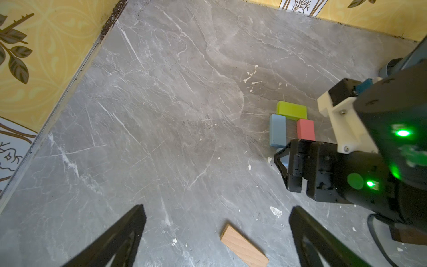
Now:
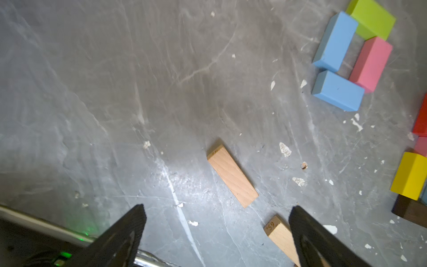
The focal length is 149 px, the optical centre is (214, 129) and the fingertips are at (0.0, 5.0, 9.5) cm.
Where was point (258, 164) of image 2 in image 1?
[260, 231]
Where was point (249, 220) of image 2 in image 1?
out of view
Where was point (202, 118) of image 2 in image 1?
[209, 207]
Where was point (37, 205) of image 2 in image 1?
out of view
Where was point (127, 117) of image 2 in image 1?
[158, 224]
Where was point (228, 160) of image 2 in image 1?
[235, 235]
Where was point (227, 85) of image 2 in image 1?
[220, 178]
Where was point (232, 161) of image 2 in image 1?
[239, 235]
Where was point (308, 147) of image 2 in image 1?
[292, 203]
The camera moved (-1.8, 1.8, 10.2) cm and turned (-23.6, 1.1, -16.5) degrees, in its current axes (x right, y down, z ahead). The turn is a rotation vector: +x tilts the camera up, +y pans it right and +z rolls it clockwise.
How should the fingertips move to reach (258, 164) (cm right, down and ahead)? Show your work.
Same point in image 1: (260, 231)
Lens distortion: small, but non-square pixels can throw off triangulation
Estimated depth ≈ 19.9 cm
Right of the camera ≈ 5.8 cm
Down from the camera ≈ 4.4 cm
From the fingertips = (right, down, depth) - fingertips = (5.8, 4.4, 19.9) - (0.0, 5.0, 9.5) = (5.8, -0.6, 10.4) cm
Between the fingers? no
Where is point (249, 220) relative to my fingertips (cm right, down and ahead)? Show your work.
Same point in image 1: out of view, so can't triangulate
Estimated depth ≈ 20.4 cm
Right of the camera ≈ 4.8 cm
Down from the camera ≈ 11.7 cm
From the fingertips = (right, down, depth) - fingertips = (4.8, 11.7, 20.4) - (0.0, 5.0, 9.5) = (4.8, 6.7, 10.9) cm
Between the fingers? no
